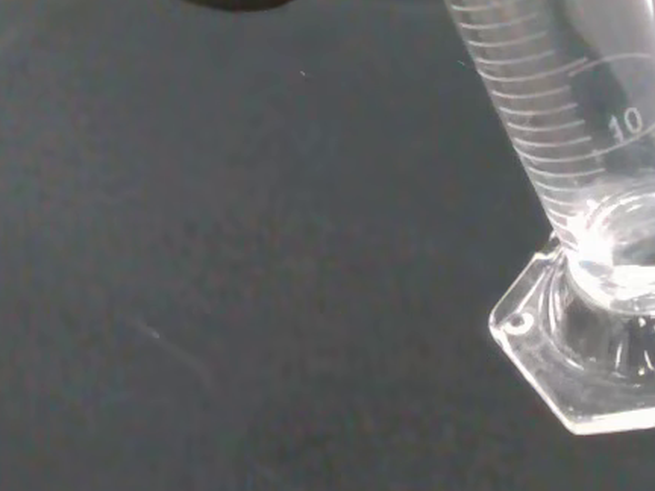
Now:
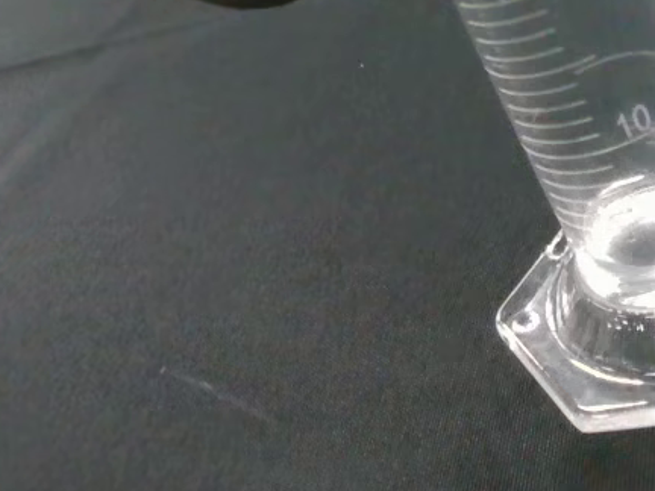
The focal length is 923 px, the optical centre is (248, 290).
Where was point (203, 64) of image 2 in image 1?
[165, 26]
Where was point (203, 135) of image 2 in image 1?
[162, 101]
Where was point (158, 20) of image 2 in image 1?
out of view
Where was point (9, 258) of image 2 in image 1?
out of view
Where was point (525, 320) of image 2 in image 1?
moved
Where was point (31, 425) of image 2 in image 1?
out of view
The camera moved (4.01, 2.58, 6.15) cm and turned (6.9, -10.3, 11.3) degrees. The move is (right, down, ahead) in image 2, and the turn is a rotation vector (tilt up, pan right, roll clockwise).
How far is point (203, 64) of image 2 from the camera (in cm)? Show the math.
In image 1: (165, 26)
Lens distortion: small
Without the rotation = (165, 26) rotated by (-6.9, 10.3, -11.3) degrees = (293, 148)
Disparity in x = 293 - 203 = 90 px
Pixels from centre = 293 - 248 = 45 px
Depth = (focal length * move right - pixels from centre * move ahead) / disparity = (923 * 4.01 - 45 * 6.15) / 90 = (3701.23 - 276.75) / 90 = 3424.48 / 90 = 38.0 cm
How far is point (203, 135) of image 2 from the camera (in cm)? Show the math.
In image 1: (162, 101)
Lens distortion: small
Without the rotation = (162, 101) rotated by (-6.9, 10.3, -11.3) degrees = (304, 218)
Disparity in x = 304 - 203 = 101 px
Pixels from centre = 304 - 248 = 56 px
Depth = (focal length * move right - pixels from centre * move ahead) / disparity = (923 * 4.01 - 56 * 6.15) / 101 = (3701.23 - 344.4) / 101 = 3356.83 / 101 = 33.2 cm
